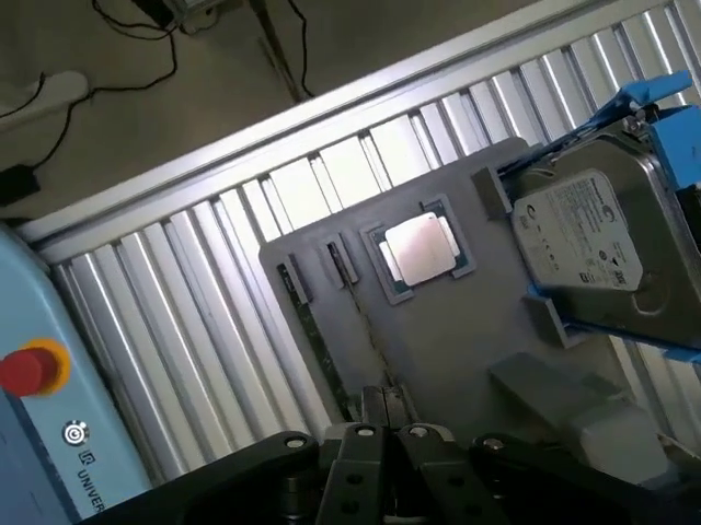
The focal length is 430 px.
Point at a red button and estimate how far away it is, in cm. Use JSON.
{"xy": [30, 369], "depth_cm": 26.0}
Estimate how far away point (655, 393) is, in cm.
31.2
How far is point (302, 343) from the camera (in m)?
0.309
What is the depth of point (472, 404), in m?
0.306
